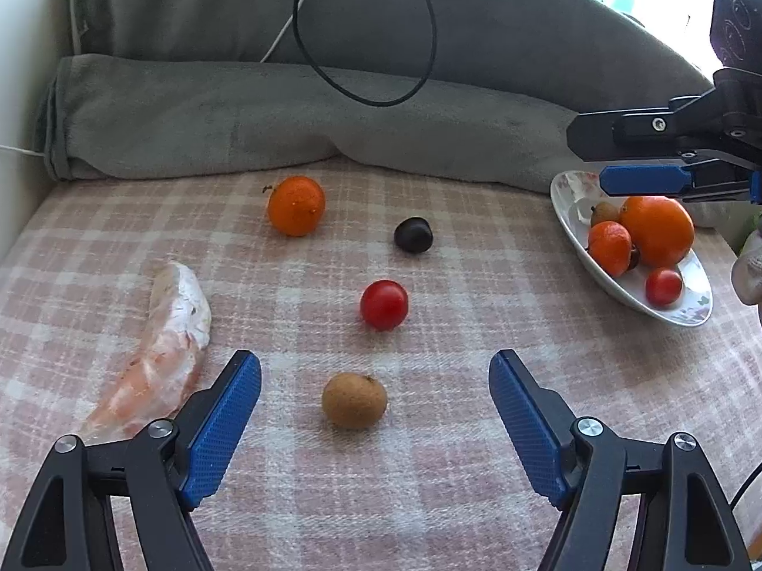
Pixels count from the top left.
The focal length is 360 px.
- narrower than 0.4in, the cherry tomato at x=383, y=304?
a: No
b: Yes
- a: No
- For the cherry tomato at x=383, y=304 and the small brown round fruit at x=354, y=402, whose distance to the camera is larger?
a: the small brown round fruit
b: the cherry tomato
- b: the cherry tomato
